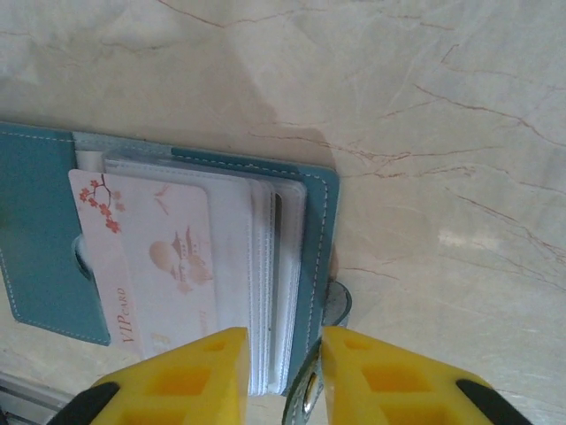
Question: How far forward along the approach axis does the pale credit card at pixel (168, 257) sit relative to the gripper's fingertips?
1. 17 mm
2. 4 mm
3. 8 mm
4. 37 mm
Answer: 4

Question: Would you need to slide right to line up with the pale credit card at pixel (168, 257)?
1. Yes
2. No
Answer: 2

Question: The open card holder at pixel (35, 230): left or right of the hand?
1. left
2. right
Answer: 1

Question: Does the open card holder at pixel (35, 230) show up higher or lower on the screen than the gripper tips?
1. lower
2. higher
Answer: 2

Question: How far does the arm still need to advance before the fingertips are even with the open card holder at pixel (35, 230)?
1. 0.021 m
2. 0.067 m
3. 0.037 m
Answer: 2

